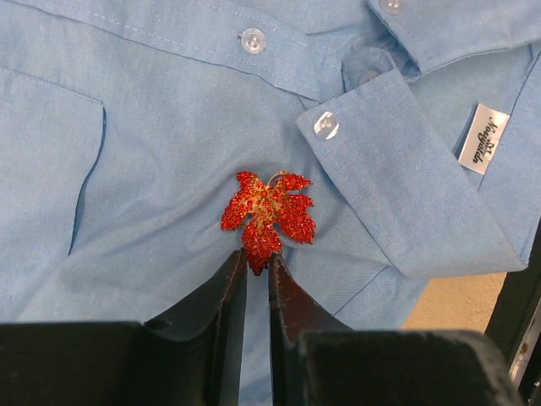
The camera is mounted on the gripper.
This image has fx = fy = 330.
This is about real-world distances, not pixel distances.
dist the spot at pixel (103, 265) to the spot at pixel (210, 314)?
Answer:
4.0 in
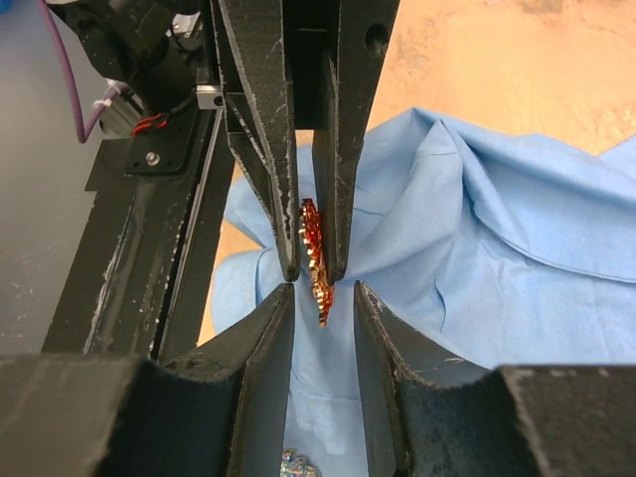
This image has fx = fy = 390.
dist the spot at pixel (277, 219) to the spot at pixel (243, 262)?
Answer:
3.3 in
